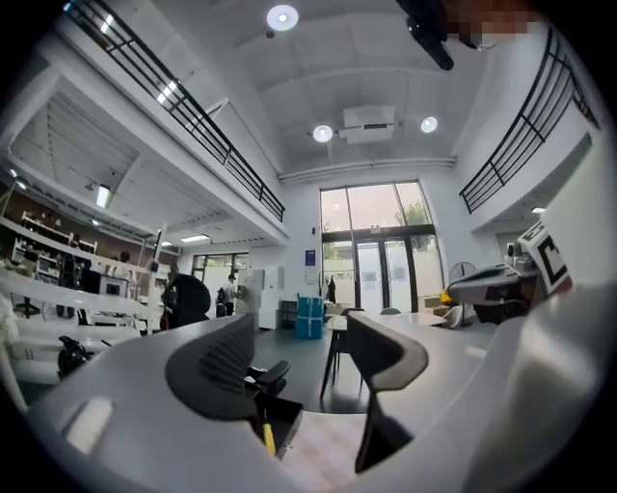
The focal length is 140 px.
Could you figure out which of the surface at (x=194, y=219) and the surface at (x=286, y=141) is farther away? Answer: the surface at (x=286, y=141)
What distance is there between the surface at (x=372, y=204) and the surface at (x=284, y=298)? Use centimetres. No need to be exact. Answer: around 409 centimeters
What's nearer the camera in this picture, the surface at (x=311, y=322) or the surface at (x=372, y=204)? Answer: the surface at (x=311, y=322)
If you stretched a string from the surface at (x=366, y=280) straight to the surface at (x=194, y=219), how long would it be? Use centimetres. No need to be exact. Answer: around 495 centimeters
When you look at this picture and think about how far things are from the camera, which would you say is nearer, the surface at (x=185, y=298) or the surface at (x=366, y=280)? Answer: the surface at (x=185, y=298)
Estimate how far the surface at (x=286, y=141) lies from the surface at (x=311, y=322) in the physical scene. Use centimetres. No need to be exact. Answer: around 560 centimeters
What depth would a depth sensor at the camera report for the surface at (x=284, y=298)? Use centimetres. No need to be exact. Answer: around 406 centimeters
